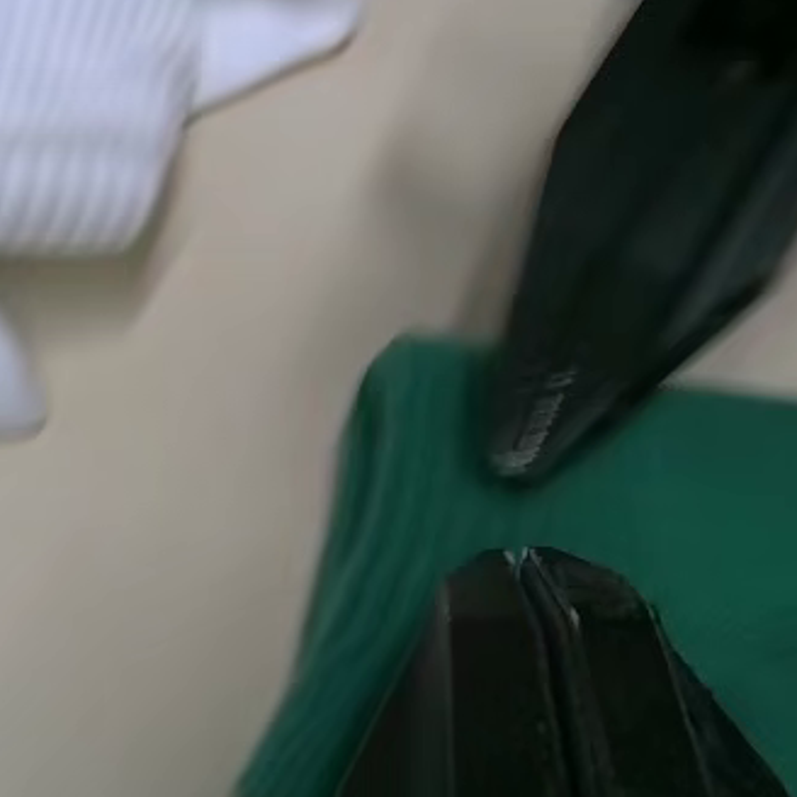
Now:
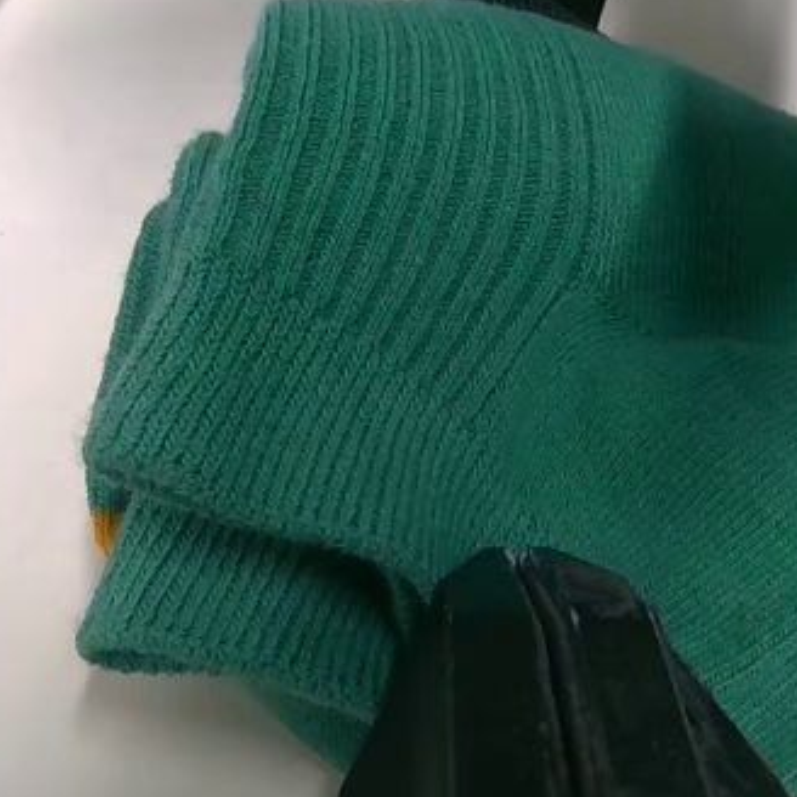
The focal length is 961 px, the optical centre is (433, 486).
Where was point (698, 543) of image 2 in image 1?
out of view
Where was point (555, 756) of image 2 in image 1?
on the gripper
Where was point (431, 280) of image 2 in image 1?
hidden
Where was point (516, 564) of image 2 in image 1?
on the gripper
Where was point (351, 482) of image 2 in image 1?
out of view
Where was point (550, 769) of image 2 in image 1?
on the gripper
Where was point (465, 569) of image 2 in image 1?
on the gripper
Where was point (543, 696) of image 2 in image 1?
on the gripper
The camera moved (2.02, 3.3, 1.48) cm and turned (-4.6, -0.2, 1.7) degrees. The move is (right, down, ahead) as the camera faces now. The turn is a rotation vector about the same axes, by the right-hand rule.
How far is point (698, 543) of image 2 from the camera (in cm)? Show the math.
In image 1: out of view, so can't triangulate
Depth ≈ 10.0 cm
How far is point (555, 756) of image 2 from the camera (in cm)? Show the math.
In image 1: it moves with the camera, so can't triangulate
Depth ≈ 6.3 cm
